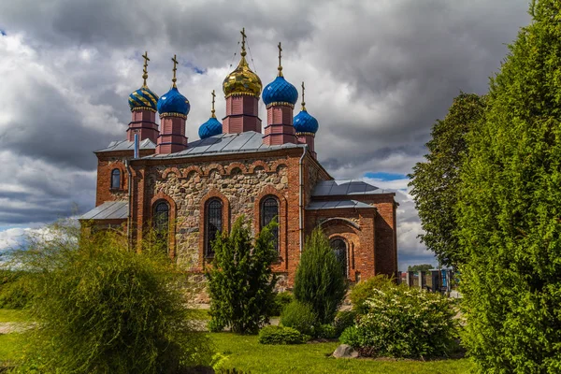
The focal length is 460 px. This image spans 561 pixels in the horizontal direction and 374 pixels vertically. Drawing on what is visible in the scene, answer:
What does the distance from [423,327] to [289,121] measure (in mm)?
13682

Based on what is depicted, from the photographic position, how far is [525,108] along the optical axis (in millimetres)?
4879

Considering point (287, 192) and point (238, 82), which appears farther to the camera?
point (238, 82)

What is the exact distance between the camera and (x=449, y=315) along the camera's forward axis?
31.3 ft

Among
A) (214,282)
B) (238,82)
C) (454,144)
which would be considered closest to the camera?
(214,282)

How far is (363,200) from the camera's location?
20938mm

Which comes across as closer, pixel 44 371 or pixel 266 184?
pixel 44 371

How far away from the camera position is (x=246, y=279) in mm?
12648

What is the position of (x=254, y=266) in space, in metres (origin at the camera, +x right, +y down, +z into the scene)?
(-0.71, 2.20, 12.80)

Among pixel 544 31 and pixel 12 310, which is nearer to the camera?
pixel 544 31

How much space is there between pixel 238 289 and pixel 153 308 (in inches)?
259

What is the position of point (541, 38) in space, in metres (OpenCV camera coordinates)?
(2.73, -1.55, 4.86)

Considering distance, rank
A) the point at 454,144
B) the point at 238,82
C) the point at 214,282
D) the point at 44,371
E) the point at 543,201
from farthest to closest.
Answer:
the point at 238,82 > the point at 454,144 > the point at 214,282 > the point at 44,371 > the point at 543,201

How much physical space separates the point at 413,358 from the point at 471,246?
5175mm

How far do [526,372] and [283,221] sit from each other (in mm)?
15189

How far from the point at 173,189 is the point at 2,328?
9.27m

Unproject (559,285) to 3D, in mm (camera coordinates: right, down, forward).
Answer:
(2572, 909, 4277)

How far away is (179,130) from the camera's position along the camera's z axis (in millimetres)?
23203

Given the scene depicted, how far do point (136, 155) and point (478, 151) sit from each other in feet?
66.6

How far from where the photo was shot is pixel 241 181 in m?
20.5

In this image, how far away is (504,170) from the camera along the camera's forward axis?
471 cm

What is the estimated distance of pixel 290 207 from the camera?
19547 mm

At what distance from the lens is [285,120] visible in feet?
70.2
